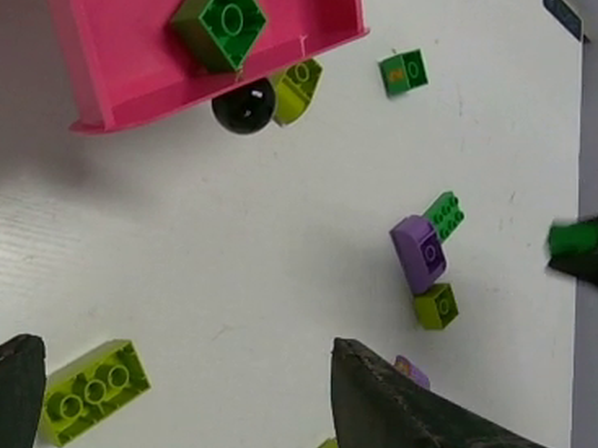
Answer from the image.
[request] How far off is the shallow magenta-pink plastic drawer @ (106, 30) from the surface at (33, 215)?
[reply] Approximately 126 millimetres.
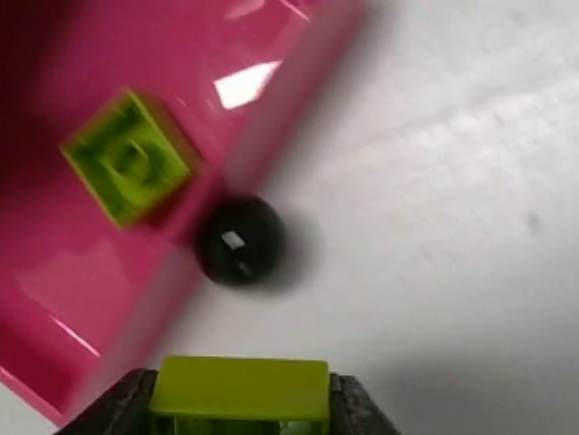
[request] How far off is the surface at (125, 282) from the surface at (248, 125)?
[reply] Approximately 88 millimetres.
